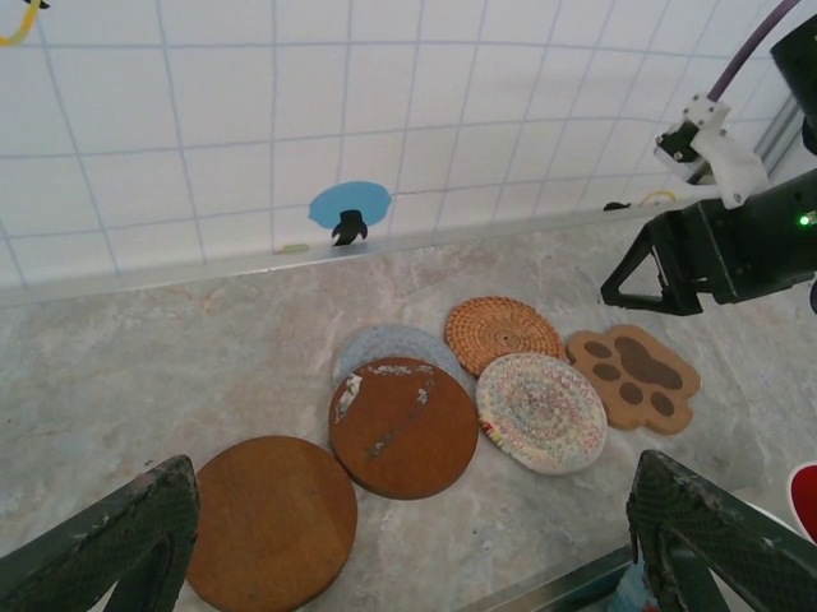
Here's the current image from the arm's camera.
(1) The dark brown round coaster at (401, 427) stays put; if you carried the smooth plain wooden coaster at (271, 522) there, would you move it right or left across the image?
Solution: Right
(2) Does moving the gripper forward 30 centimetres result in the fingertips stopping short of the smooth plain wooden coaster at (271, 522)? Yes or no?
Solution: No
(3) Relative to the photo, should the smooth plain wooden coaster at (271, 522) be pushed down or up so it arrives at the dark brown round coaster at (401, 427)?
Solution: Up
